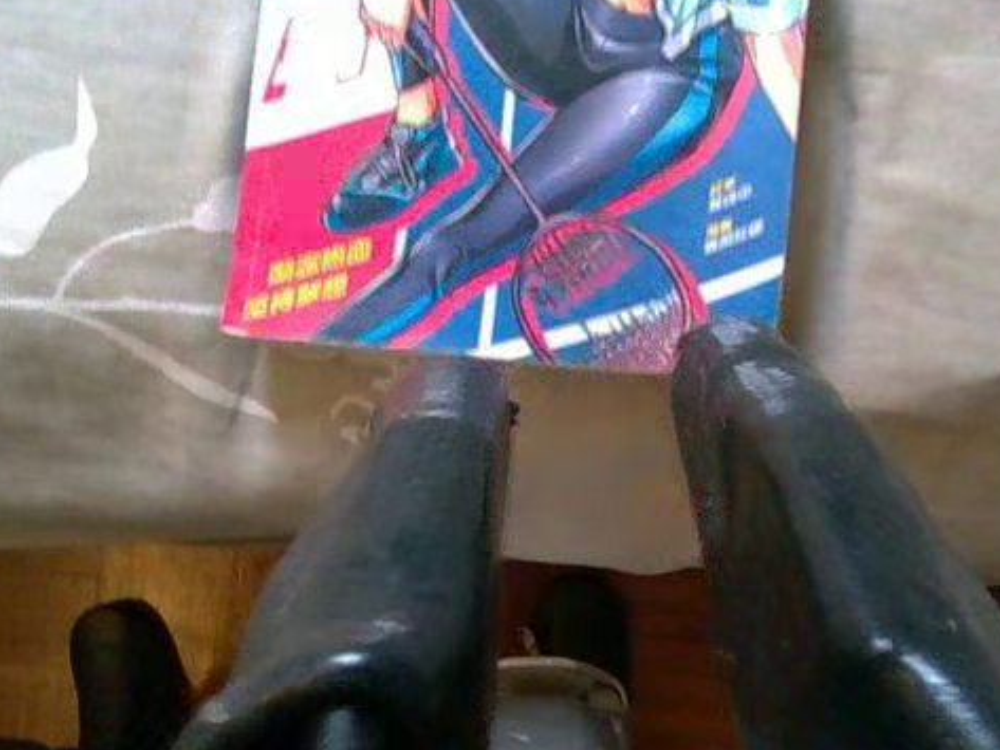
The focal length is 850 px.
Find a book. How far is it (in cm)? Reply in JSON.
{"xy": [519, 153], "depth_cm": 21.4}
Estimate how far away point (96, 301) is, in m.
0.23
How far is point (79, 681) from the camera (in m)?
0.68
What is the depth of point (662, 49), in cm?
21.2
